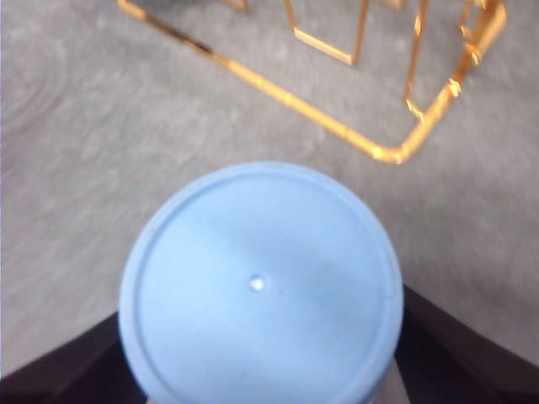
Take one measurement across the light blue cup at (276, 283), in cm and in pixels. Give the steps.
Real size ≈ 5.9 cm
Endpoints: (123, 283), (401, 283)
Size in the image = 401 − 123 = 278 px
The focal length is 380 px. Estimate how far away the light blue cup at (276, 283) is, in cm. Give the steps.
Distance = focal length × real size / size in the image = 380 × 5.9 / 278 = 8.1 cm
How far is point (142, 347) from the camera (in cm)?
7.5
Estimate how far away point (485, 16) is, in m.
0.169
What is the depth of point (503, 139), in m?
0.200
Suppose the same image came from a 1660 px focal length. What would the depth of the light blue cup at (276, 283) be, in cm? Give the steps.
Distance = focal length × real size / size in the image = 1660 × 5.9 / 278 = 35.2 cm
